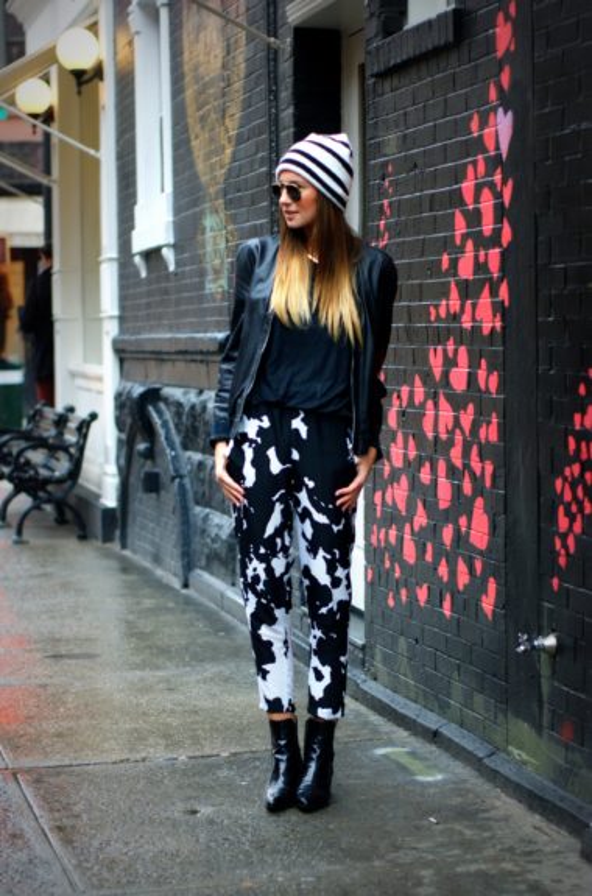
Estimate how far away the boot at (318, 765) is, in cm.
489.5
